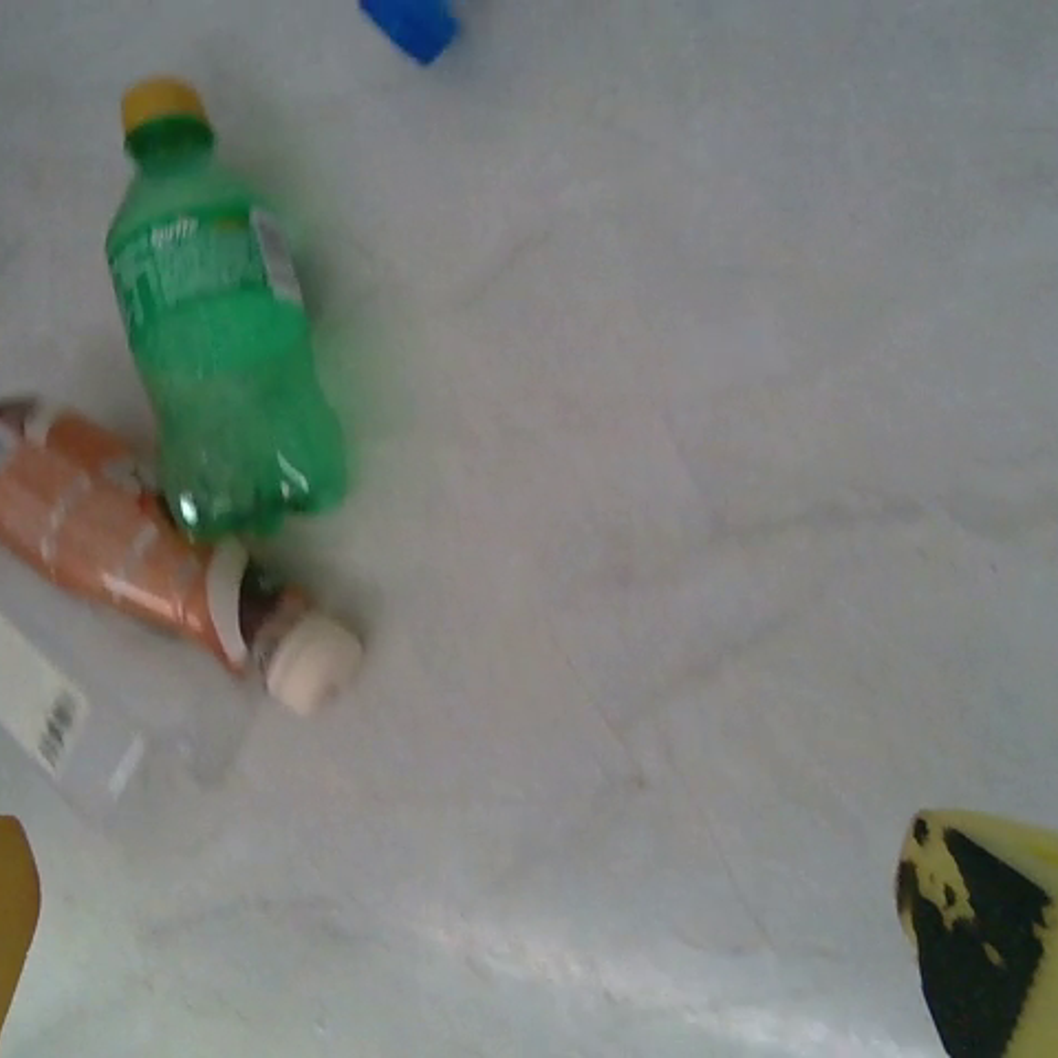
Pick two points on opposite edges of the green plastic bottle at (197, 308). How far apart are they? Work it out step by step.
Actual size ≈ 5.7 cm
Endpoints: (126, 326), (297, 285)
Apparent size = √((297 - 126)² + (326 - 285)²) = 176 px
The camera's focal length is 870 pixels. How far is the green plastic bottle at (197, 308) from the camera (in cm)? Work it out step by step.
Depth = focal length × actual size / apparent size = 870 × 5.7 / 176 = 28.2 cm
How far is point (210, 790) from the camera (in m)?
0.34
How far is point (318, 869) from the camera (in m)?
0.32
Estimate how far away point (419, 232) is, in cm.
29.6
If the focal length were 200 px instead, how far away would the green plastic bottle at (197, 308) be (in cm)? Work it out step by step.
Depth = focal length × actual size / apparent size = 200 × 5.7 / 176 = 6.5 cm
